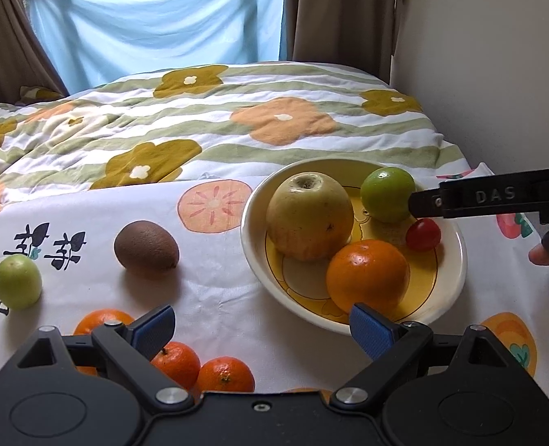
Work out how far the small green fruit at (18,280) is from the camera's viewpoint. I need it in cm. -> 19.7
For the flowered quilt at (226,119) and point (116,278), whose distance to the camera is larger? -> flowered quilt at (226,119)
From the camera's viewpoint, is point (76,75) closer in than the small red tomato at (424,234)? Write 1 for yes and 0 for no. -> 0
What distance separates the green apple at (387,195) from the camera in cm? -> 26.4
